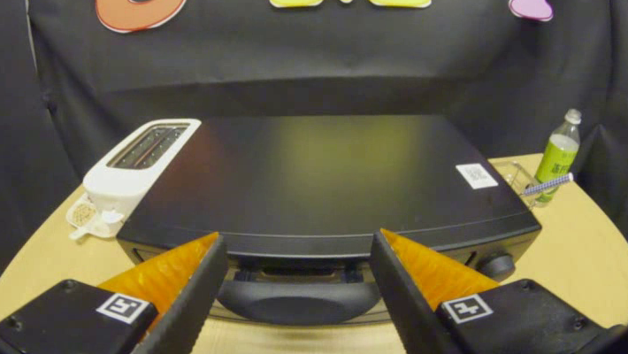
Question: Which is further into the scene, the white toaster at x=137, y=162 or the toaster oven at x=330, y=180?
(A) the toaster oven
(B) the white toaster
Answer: B

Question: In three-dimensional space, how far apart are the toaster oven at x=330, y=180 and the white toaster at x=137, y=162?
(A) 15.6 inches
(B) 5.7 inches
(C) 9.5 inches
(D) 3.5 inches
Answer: C

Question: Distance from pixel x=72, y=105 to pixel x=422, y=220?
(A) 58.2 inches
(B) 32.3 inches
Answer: B

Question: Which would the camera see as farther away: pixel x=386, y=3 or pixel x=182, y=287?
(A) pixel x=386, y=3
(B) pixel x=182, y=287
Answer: A

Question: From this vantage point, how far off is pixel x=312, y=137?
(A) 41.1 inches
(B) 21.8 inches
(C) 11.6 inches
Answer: C

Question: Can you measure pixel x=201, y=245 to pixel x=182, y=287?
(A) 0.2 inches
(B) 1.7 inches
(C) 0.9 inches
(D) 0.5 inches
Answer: B

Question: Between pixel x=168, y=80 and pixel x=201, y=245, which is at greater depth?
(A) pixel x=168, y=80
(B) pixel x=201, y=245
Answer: A

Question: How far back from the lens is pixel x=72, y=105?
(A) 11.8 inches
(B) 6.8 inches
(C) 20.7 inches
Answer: C

